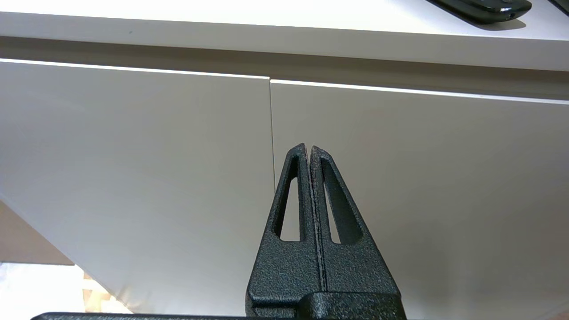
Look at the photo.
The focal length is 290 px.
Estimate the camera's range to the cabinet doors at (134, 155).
370 mm

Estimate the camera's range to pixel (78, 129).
350 mm

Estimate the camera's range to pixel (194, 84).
284 mm

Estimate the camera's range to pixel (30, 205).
501 mm

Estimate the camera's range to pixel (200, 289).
683 mm

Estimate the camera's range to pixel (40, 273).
1124 mm

